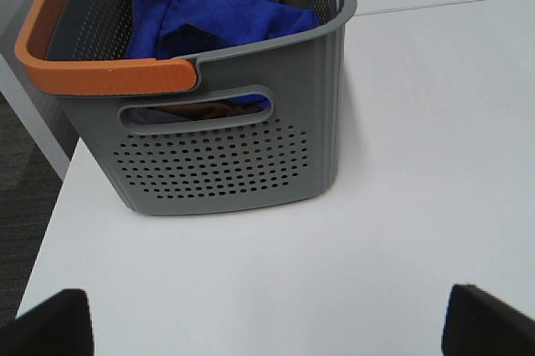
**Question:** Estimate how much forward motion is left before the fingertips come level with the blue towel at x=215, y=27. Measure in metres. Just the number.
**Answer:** 0.404

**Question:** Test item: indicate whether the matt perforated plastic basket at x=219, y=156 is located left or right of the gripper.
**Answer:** left

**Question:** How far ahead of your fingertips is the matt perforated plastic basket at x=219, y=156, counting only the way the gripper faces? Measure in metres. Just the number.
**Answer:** 0.279

